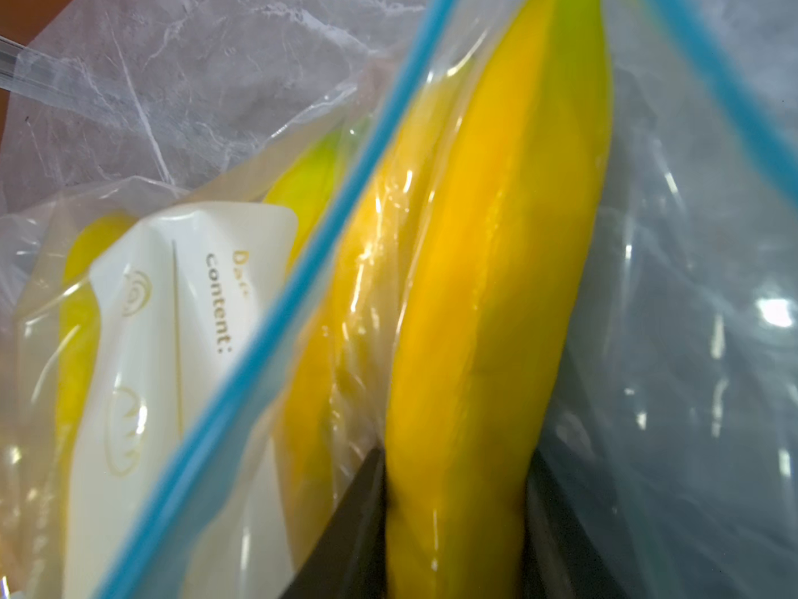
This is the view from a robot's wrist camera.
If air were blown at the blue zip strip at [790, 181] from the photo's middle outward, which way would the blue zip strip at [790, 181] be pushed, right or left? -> Right.
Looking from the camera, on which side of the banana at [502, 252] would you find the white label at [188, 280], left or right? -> Left.
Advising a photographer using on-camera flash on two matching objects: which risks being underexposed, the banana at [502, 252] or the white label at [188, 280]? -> The white label.
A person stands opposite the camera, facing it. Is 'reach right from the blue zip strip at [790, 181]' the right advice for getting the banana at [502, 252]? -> Yes.
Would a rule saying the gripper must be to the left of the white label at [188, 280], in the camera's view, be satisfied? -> No.
